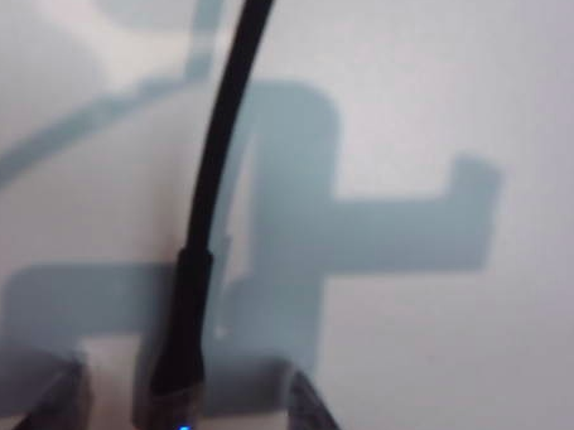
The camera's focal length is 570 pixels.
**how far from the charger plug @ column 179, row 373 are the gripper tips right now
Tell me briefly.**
Something like 0.3 cm.

